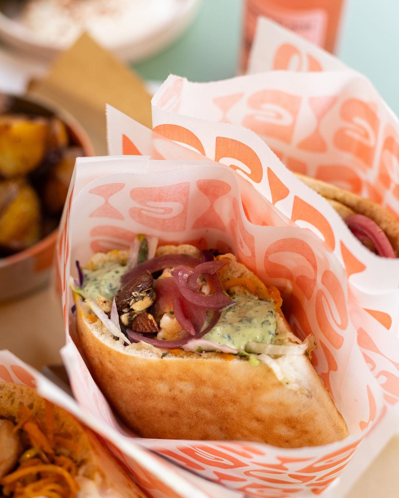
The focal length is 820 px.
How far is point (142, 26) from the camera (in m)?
0.66
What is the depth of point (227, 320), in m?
0.37
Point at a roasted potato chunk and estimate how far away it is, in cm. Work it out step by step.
Location: (60, 181)
Endpoints: (48, 212), (74, 147)
Size in the image = sqrt((74 - 48)**2 + (212 - 147)**2) = 70 px
Physical size ~ 4.4 cm
Distance = focal length * physical size / size in the image = 820 * 4.4 / 70 = 51.5 cm
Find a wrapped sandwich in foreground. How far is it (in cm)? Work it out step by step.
Location: (199, 349)
Endpoints: (79, 276), (343, 437)
Size in the image = sqrt((343 - 79)**2 + (437 - 276)**2) = 309 px
Physical size ~ 14.4 cm
Distance = focal length * physical size / size in the image = 820 * 14.4 / 309 = 38.2 cm
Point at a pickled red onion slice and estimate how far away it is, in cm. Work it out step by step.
Location: (173, 343)
Endpoints: (130, 340), (215, 324)
Size in the image = sqrt((215 - 130)**2 + (340 - 324)**2) = 86 px
Physical size ~ 4.0 cm
Distance = focal length * physical size / size in the image = 820 * 4.0 / 86 = 38.1 cm
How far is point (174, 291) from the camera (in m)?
0.39
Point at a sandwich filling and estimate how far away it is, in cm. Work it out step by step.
Location: (187, 303)
Endpoints: (79, 273), (312, 337)
Size in the image = sqrt((312 - 79)**2 + (337 - 273)**2) = 242 px
Physical size ~ 11.4 cm
Distance = focal length * physical size / size in the image = 820 * 11.4 / 242 = 38.6 cm
